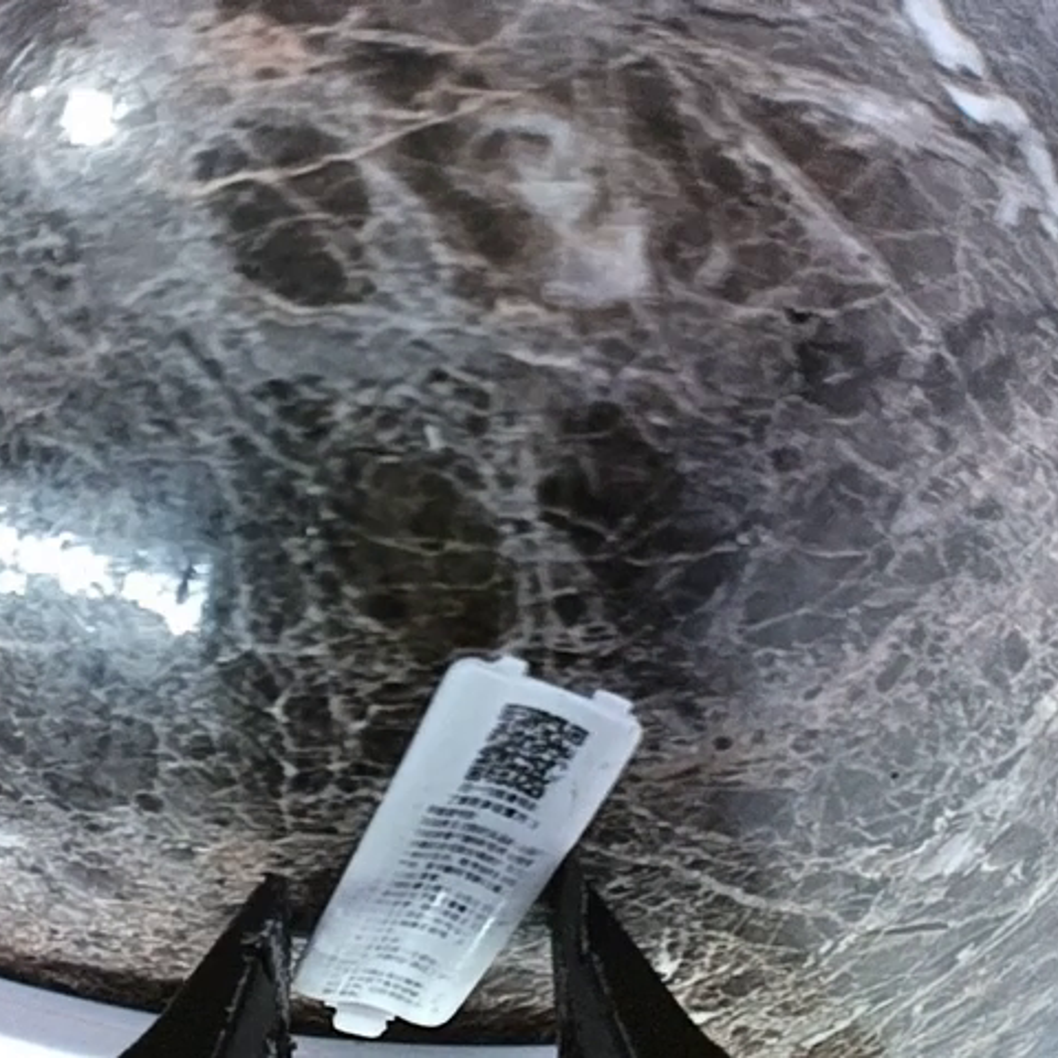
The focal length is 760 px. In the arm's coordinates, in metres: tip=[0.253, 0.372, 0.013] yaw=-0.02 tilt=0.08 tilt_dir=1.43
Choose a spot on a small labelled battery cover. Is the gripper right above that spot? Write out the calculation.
Small labelled battery cover: at (514, 761)
Going straight down, the gripper lands at: (420, 913)
Gap right in the picture ≈ 0.011 m
Gap up in the picture ≈ 0.028 m
Picture right, in the arm's axes = (cos(yaw), sin(yaw)) = (cos(-0.02), sin(-0.02)) = (1.000, -0.020)
Picture up, in the arm's axes = (-sin(yaw), cos(yaw)) = (0.020, 1.000)
Move = gap right * picture right + gap up * picture up = 0.011 * (1.000, -0.020) + 0.028 * (0.020, 1.000) = (0.012, 0.028) m
Target = tip + move = (0.253, 0.372) + (0.012, 0.028) = (0.265, 0.400) m
Length of the move = sqrt(0.012^2 + 0.028^2) = 0.030 m
Lined up (within 0.02 m)? 0.030 >= 0.02, so no
